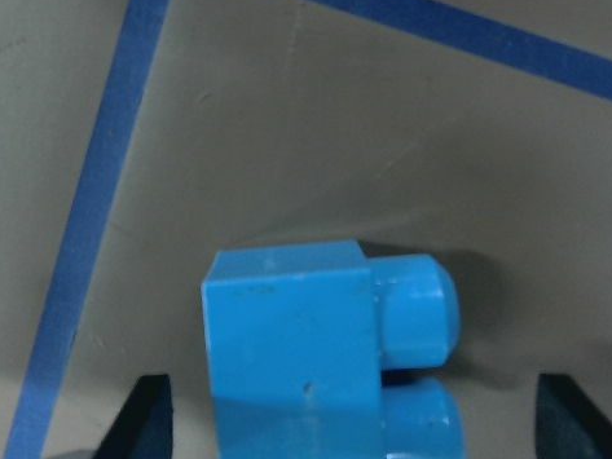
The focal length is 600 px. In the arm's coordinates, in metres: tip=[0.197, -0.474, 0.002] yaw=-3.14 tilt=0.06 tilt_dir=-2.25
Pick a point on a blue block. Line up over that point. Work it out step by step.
Blue block: at (306, 321)
Where the gripper would land: (357, 386)
Error right in the picture ≈ -0.013 m
Error up in the picture ≈ 0.027 m
Picture right, in the arm's axes = (cos(yaw), sin(yaw)) = (cos(-3.14), sin(-3.14)) = (-1.000, -0.002)
Picture up, in the arm's axes = (-sin(yaw), cos(yaw)) = (0.002, -1.000)
Move = error right * picture right + error up * picture up = -0.013 * (-1.000, -0.002) + 0.027 * (0.002, -1.000) = (0.013, -0.027) m
Target = tip + move = (0.197, -0.474) + (0.013, -0.027) = (0.210, -0.501) m
Distance to move = sqrt(0.013^2 + (-0.027)^2) = 0.030 m
Lined up before the move (within 0.02 m)? 0.030 >= 0.02, so no
